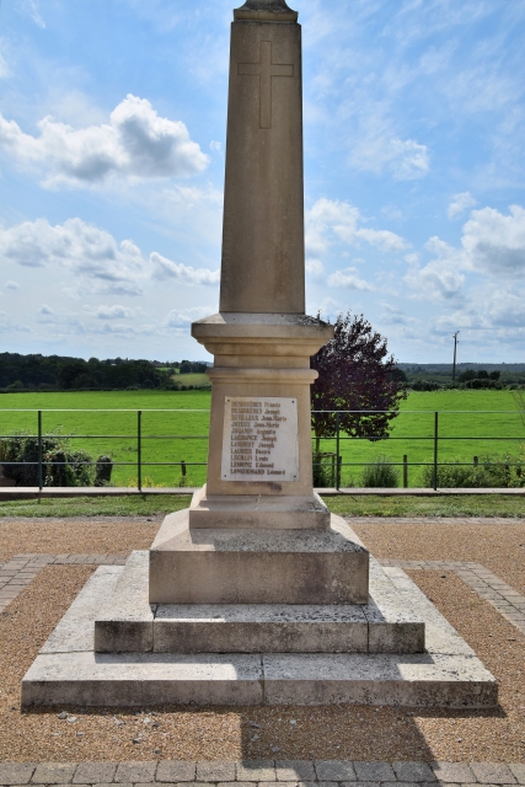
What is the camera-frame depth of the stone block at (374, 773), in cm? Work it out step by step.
Opposite edges: (355, 771), (393, 772)
Actual size across the line of sight ~ 17.4 cm
Size in pixels = sqrt((393 - 355)**2 + (772 - 771)**2) = 38 px
Focal length ~ 650 px
Depth = focal length * actual size / size in pixels = 650 * 17.4 / 38 = 297.6 cm
